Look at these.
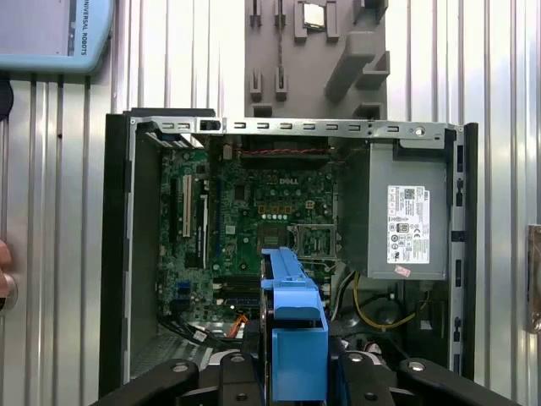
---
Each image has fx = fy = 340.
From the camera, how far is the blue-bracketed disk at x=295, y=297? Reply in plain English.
13.0cm, roughly.
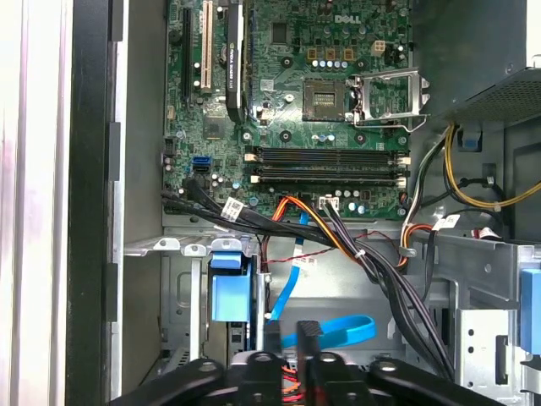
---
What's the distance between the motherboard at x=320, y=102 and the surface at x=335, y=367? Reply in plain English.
My estimate is 28.1cm.
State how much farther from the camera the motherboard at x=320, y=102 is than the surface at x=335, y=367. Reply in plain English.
By about 23.1cm.
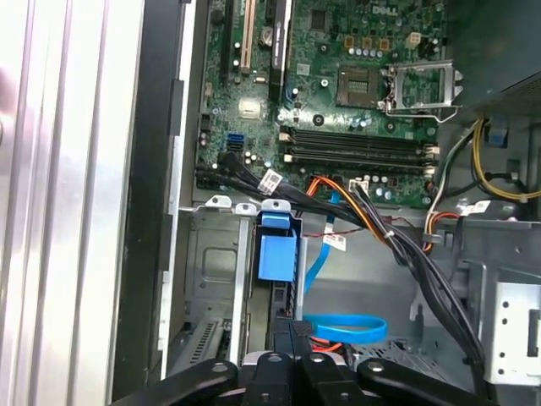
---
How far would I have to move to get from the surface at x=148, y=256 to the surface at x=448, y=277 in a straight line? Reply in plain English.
I'd say 23.9cm.
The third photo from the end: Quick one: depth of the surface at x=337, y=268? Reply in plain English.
It's about 48.4cm away.
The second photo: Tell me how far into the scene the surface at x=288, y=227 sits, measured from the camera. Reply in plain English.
Maybe 27.3cm.
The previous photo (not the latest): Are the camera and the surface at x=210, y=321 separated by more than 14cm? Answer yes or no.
yes
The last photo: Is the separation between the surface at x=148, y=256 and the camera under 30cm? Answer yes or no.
yes
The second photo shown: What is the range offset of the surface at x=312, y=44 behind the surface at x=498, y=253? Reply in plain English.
Estimated 13.0cm.
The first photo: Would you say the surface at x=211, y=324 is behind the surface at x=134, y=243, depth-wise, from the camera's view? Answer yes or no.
yes
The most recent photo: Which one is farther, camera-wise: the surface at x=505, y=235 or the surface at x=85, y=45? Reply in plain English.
The surface at x=505, y=235 is more distant.
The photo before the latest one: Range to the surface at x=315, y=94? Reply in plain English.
Its depth is about 33.8cm.
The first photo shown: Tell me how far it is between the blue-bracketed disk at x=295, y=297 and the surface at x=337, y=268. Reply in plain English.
About 36.8cm.
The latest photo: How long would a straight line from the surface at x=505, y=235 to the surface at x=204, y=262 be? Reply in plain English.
Close to 26.9cm.
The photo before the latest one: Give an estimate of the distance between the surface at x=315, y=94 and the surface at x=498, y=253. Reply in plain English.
About 21.6cm, straight-line.
